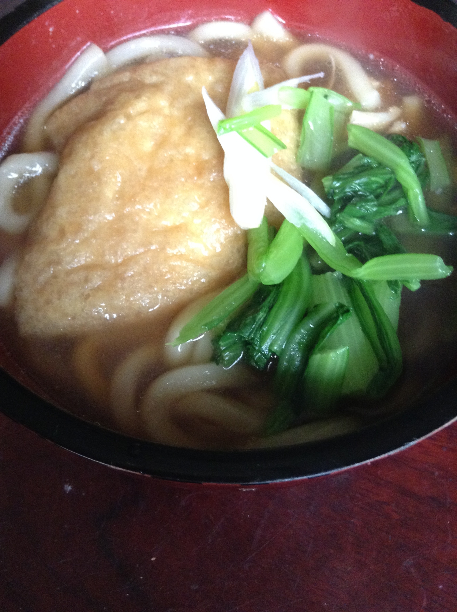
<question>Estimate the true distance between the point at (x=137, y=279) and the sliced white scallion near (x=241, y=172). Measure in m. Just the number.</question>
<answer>0.043</answer>
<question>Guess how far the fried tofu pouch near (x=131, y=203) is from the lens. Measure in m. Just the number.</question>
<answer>0.201</answer>
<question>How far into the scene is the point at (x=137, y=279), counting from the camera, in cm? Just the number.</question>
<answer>20.2</answer>
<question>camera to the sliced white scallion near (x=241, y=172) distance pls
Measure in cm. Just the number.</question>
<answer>20.0</answer>
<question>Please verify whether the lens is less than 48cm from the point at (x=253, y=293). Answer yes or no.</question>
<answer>yes</answer>
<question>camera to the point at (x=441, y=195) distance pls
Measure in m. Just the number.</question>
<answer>0.226</answer>
